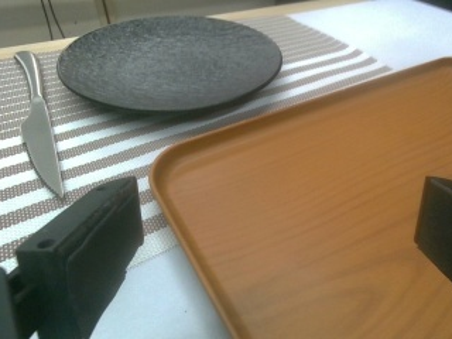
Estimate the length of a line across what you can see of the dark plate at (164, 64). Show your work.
True span: about 19.8 cm
Edge pixels: (58, 64), (280, 64)
Apparent span = 280 - 58 = 222 px
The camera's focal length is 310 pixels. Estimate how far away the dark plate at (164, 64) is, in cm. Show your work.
Depth = focal length * true span / apparent span = 310 * 19.8 / 222 = 27.6 cm
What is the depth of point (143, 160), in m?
0.217
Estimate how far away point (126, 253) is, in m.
0.081
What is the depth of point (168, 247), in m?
0.170
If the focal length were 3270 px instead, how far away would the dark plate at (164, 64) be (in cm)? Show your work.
Depth = focal length * true span / apparent span = 3270 * 19.8 / 222 = 291.6 cm
